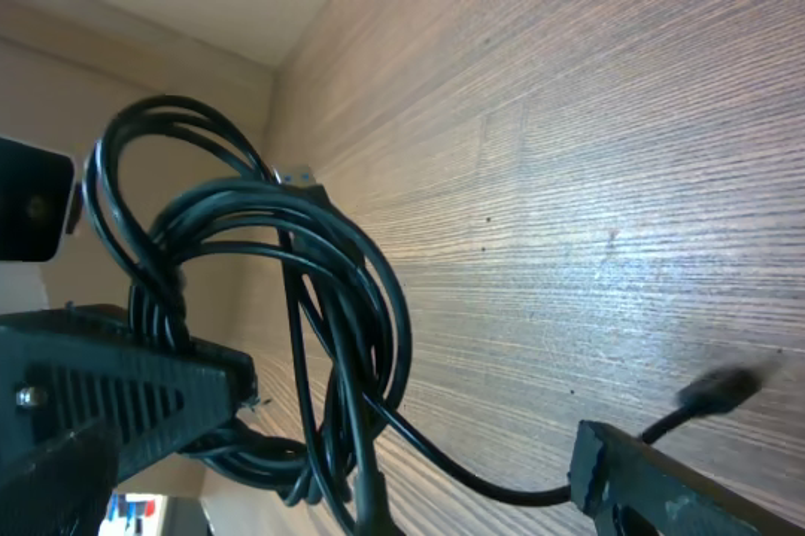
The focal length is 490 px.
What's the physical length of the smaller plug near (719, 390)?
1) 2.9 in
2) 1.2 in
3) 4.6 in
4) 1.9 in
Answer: 2
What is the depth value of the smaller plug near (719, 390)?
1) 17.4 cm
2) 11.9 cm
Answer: 1
